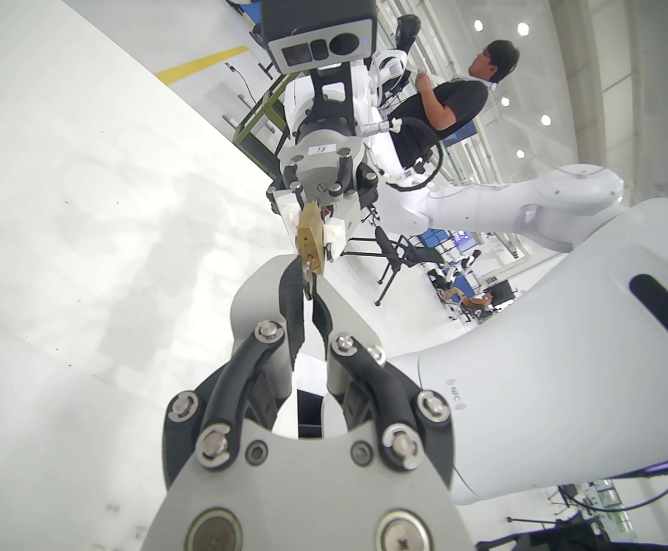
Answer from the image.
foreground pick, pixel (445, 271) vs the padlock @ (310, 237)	the padlock @ (310, 237)
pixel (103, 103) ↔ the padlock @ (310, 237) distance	0.42 m
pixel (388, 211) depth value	0.52 m
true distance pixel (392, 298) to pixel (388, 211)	2.60 m
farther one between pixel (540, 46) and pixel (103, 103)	pixel (540, 46)
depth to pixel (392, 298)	2.98 m
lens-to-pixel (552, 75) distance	3.61 m
